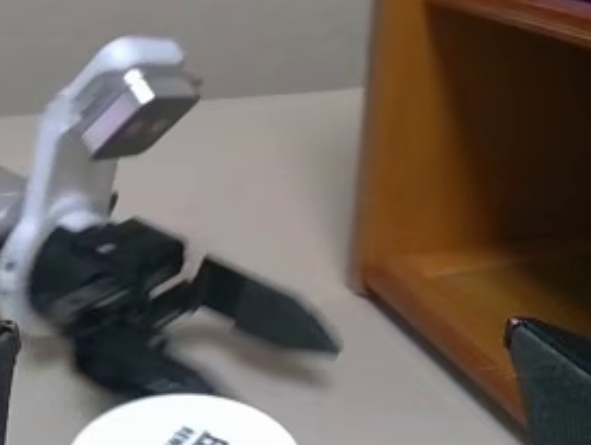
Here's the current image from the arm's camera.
Query: Depth order question: does the spot at pixel (170, 364) come after the spot at pixel (448, 29) going away from the camera?
[1] Yes [2] No
Result: 2
Query: Depth order question: does the spot at pixel (467, 181) come after the spot at pixel (463, 433) going away from the camera?
[1] No [2] Yes
Result: 2
Query: What distance is there between the spot at pixel (170, 364) and the spot at pixel (448, 29)?
[1] 37.0 cm [2] 10.8 cm [3] 20.0 cm
Result: 3
Query: What distance is there between the spot at pixel (467, 181) and the spot at pixel (458, 338)?
[1] 9.0 cm [2] 19.6 cm
Result: 1
Query: Work out how far the spot at pixel (463, 433) is from the spot at pixel (203, 299).
[1] 6.2 cm [2] 12.4 cm [3] 25.0 cm
Result: 2
Query: Where along the depth axis is the spot at pixel (398, 368), counting from the camera?
[1] 22.7 cm [2] 40.9 cm
Result: 2
Query: Tell me the distance between the camera and the spot at pixel (203, 299).
[1] 65.6 cm [2] 36.6 cm
Result: 2
Query: Checking: how far is the spot at pixel (458, 338) from my camera right now?
[1] 71.8 cm [2] 38.7 cm
Result: 2
